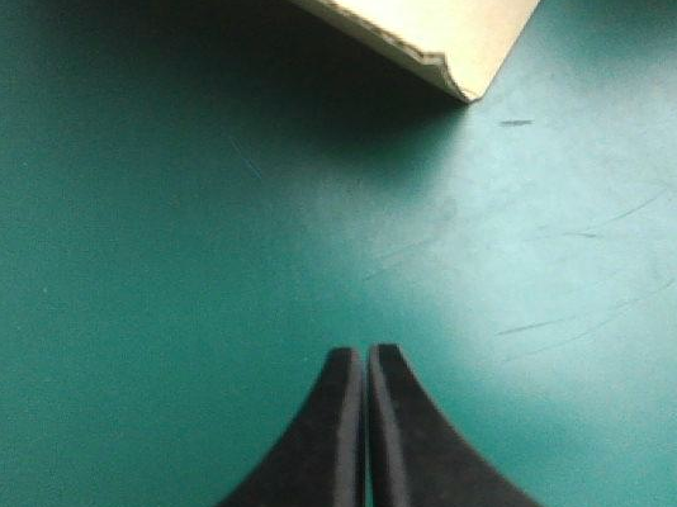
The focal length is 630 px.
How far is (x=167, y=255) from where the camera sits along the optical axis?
198 mm

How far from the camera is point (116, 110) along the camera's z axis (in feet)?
0.668

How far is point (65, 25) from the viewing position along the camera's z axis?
0.207m

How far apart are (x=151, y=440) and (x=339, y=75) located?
4.96 inches

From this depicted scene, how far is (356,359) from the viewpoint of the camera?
11.0 cm

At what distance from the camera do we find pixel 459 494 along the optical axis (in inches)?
2.79

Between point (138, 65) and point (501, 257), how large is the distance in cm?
13.0

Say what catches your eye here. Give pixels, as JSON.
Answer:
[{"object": "box", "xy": [439, 20]}]

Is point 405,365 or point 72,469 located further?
point 72,469

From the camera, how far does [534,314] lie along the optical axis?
18.3 centimetres

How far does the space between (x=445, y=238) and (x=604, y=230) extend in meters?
0.046

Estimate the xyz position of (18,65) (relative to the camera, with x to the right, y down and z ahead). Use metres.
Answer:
(-0.105, -0.062, 0.209)

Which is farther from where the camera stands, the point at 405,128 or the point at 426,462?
the point at 405,128

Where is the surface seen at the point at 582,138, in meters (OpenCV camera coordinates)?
(0.072, -0.034, 0.184)

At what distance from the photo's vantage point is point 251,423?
192 mm

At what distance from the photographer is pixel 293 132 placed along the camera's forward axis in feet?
0.641

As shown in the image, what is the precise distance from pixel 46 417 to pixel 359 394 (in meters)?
0.142
